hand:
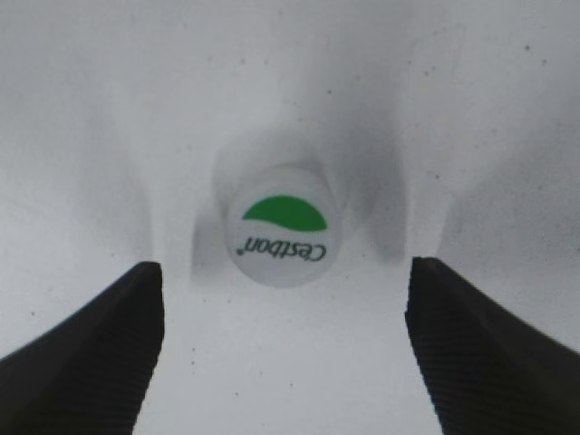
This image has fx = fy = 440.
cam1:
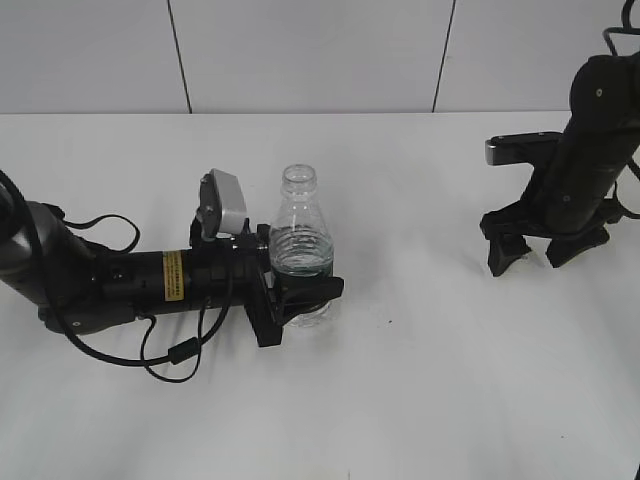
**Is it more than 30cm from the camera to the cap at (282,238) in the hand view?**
No.

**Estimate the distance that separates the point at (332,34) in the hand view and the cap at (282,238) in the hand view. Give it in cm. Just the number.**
5.0

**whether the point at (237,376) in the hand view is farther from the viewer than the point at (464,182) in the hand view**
Yes.

